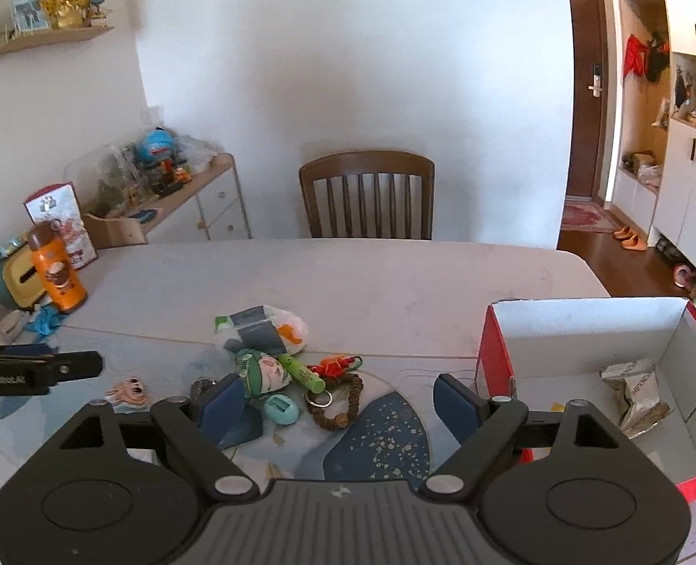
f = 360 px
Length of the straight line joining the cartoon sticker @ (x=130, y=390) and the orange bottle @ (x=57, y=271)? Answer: 37.7 cm
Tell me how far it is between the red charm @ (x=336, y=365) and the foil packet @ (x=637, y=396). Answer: 34.8 cm
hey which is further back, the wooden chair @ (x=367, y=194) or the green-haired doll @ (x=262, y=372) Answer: the wooden chair
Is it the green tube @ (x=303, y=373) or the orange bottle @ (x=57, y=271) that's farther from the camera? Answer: the orange bottle
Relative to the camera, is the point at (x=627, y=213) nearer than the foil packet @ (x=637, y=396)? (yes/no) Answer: no
